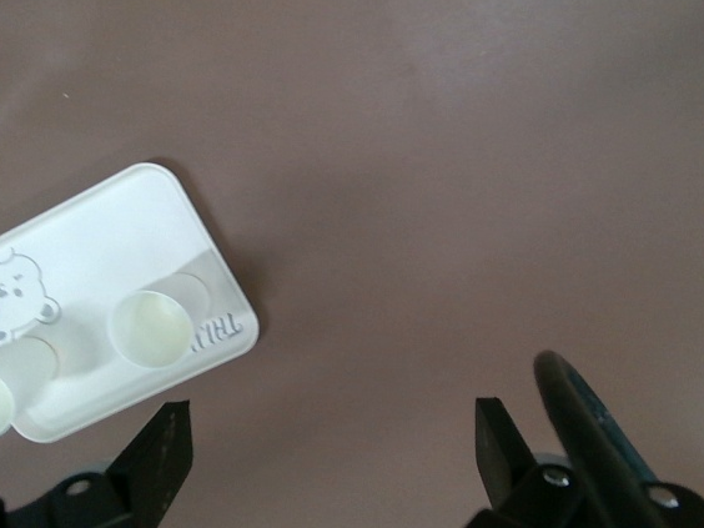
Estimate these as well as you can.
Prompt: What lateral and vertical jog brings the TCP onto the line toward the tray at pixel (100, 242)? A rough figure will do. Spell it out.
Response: left: twenty-six centimetres, up: one centimetre

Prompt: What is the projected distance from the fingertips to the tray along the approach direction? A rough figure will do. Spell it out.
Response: thirty-three centimetres

